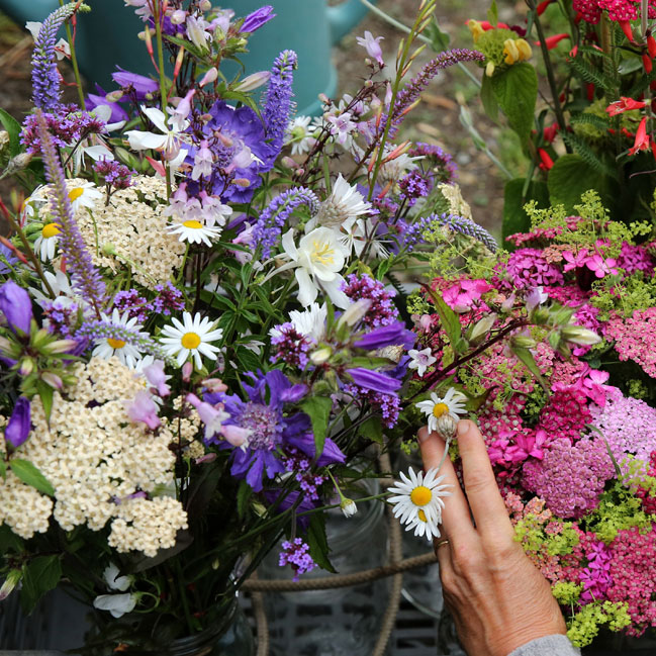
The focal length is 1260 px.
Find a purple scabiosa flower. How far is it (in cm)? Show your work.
Position in the image: (267, 429)
Endpoints: (243, 384), (317, 465)
Size in the image = sqrt((317 - 243)^2 + (465 - 384)^2) = 110 px
Physical size: about 6.7 cm
Depth = focal length * physical size / size in the image = 1260 * 6.7 / 110 = 76.7 cm
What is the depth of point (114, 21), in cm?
132.4
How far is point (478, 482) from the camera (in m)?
0.877
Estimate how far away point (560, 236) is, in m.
0.972
